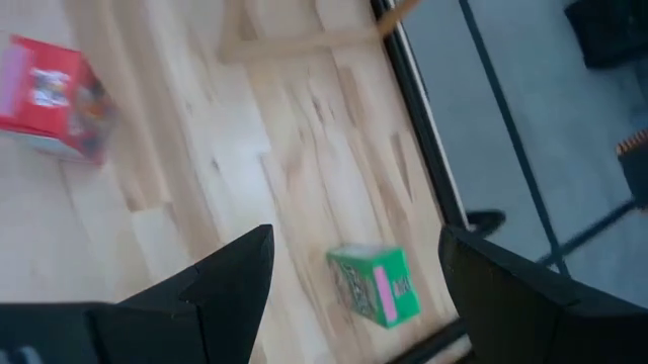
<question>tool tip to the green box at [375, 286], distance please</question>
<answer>9.2in.</answer>
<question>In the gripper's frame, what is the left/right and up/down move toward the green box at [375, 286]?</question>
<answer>Right by 1.5in, then down by 6.1in.</answer>
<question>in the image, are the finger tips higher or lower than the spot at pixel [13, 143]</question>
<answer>Lower.</answer>
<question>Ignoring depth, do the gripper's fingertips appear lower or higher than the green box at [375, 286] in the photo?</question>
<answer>Higher.</answer>
